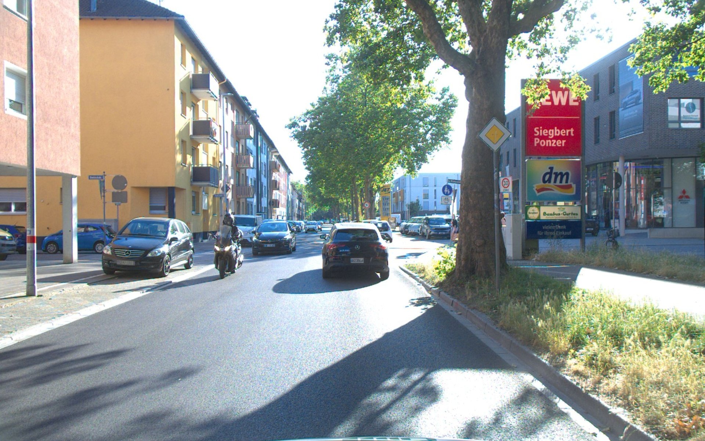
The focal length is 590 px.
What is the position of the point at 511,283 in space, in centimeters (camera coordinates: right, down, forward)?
(283, 116, 1092)

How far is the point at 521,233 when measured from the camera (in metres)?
20.2

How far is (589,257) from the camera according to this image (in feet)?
56.6

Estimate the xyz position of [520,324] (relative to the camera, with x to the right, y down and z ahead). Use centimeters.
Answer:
(210, 132, 767)

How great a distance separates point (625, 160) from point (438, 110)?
15583mm

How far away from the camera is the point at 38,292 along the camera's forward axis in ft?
41.8

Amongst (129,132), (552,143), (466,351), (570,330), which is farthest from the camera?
(129,132)

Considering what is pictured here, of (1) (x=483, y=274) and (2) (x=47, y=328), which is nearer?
(2) (x=47, y=328)

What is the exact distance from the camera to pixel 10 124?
1666 cm

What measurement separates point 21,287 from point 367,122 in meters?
38.0

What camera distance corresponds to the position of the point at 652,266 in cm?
1433

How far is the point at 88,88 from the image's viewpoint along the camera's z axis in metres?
33.7

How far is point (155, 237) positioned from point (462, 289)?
988 cm

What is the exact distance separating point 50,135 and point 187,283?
7646mm

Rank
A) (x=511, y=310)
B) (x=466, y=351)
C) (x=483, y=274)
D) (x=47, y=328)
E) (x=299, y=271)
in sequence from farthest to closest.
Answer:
(x=299, y=271), (x=483, y=274), (x=47, y=328), (x=511, y=310), (x=466, y=351)

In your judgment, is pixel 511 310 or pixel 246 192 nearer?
pixel 511 310

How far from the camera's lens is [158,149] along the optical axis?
33.8 m

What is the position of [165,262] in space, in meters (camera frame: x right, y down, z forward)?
(-5.54, 1.24, 17.02)

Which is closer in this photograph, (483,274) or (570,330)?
(570,330)

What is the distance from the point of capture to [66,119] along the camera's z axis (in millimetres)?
19985

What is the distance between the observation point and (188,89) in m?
36.9

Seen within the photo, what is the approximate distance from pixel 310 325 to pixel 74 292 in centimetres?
743

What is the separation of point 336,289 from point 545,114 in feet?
38.1
